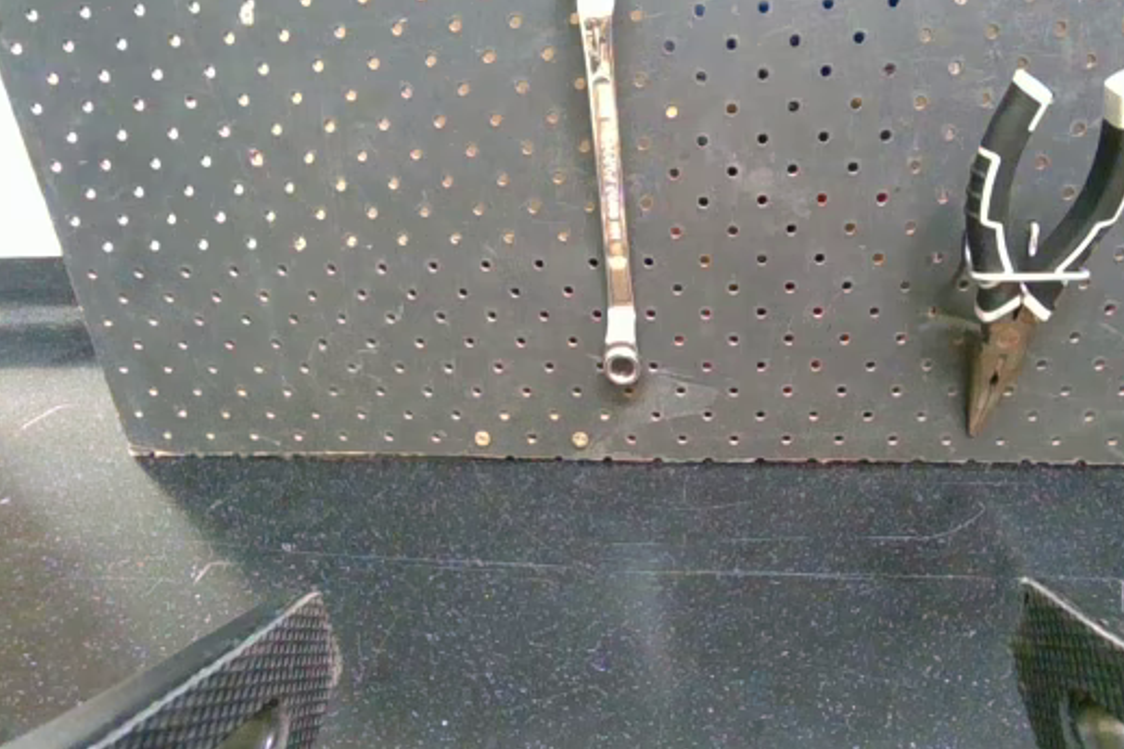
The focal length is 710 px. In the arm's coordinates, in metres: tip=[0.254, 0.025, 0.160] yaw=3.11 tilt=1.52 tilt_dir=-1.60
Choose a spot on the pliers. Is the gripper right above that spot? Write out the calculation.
Pliers: at (1020, 265)
Going straight down, the gripper lands: below the picture
Gap right in the picture ≈ 0.146 m
Gap up in the picture ≈ 0.236 m
Picture right, in the arm's axes = (cos(yaw), sin(yaw)) = (cos(3.11), sin(3.11)) = (-1.000, 0.032)
Picture up, in the arm's axes = (-sin(yaw), cos(yaw)) = (-0.032, -1.000)
Move = gap right · picture right + gap up · picture up = 0.146 · (-1.000, 0.032) + 0.236 · (-0.032, -1.000) = (-0.154, -0.231) m
Target = tip + move = (0.254, 0.025) + (-0.154, -0.231) = (0.100, -0.206) m
Length of the move = √((-0.154)² + (-0.231)²) = 0.278 m
Lined up (within 0.02 m)? 0.278 ≥ 0.02, so no
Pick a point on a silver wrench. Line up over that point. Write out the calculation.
Silver wrench: at (619, 305)
Going straight down, the gripper lands: below the picture
Gap right in the picture ≈ -0.035 m
Gap up in the picture ≈ 0.239 m
Picture right, in the arm's axes = (cos(yaw), sin(yaw)) = (cos(3.11), sin(3.11)) = (-1.000, 0.032)
Picture up, in the arm's axes = (-sin(yaw), cos(yaw)) = (-0.032, -1.000)
Move = gap right · picture right + gap up · picture up = -0.035 · (-1.000, 0.032) + 0.239 · (-0.032, -1.000) = (0.027, -0.240) m
Target = tip + move = (0.254, 0.025) + (0.027, -0.240) = (0.281, -0.215) m
Length of the move = √(0.027² + (-0.240)²) = 0.242 m
Lined up to begin with (within 0.02 m)? 0.242 ≥ 0.02, so no
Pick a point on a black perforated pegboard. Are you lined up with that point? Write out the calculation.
Black perforated pegboard: at (307, 137)
Going straight down, the gripper lands: below the picture
Gap right in the picture ≈ -0.176 m
Gap up in the picture ≈ 0.256 m
Picture right, in the arm's axes = (cos(yaw), sin(yaw)) = (cos(3.11), sin(3.11)) = (-1.000, 0.032)
Picture up, in the arm's axes = (-sin(yaw), cos(yaw)) = (-0.032, -1.000)
Move = gap right · picture right + gap up · picture up = -0.176 · (-1.000, 0.032) + 0.256 · (-0.032, -1.000) = (0.168, -0.262) m
Target = tip + move = (0.254, 0.025) + (0.168, -0.262) = (0.422, -0.237) m
Length of the move = √(0.168² + (-0.262)²) = 0.311 m
Lined up (within 0.02 m)? 0.311 ≥ 0.02, so no
